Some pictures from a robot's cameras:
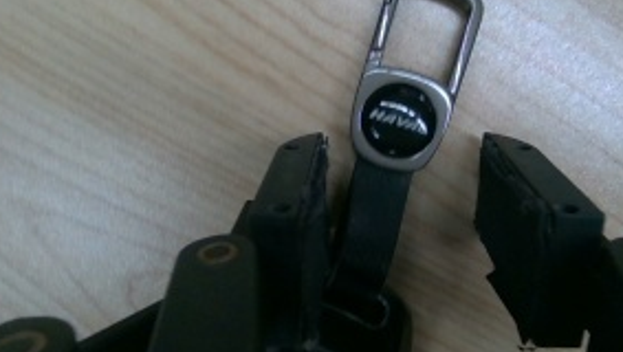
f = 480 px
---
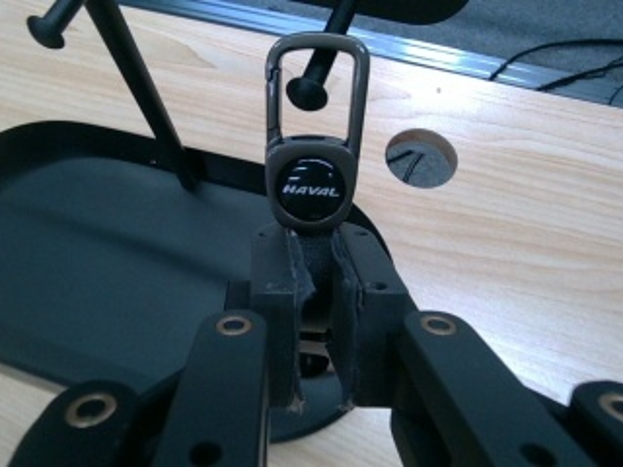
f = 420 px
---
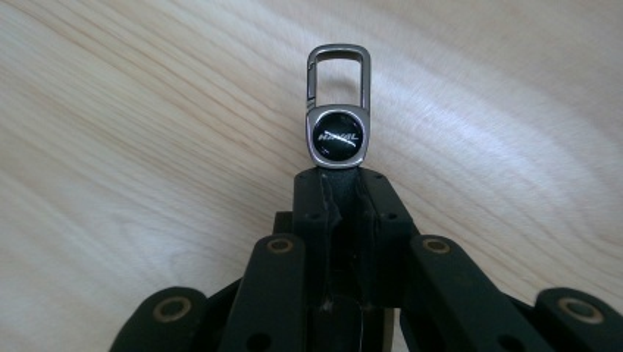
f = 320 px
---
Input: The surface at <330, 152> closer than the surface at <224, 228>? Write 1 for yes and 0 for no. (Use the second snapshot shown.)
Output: 1
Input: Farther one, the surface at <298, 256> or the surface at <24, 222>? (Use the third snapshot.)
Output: the surface at <24, 222>
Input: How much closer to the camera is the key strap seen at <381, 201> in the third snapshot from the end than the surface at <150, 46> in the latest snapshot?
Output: 48 mm
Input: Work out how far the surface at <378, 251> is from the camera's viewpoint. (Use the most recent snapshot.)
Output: 77 mm
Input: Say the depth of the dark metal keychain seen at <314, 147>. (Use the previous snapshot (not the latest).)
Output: 96 mm
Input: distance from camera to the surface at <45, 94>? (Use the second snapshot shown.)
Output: 320 mm
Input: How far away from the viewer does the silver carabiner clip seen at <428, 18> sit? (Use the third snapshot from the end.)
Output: 104 mm
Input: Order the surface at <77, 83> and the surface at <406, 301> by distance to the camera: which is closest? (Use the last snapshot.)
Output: the surface at <406, 301>
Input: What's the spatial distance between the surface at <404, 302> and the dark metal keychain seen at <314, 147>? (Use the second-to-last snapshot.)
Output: 40 mm
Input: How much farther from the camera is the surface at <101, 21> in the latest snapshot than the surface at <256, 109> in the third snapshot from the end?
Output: 27 mm
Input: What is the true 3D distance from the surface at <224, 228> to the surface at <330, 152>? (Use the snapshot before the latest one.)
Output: 188 mm
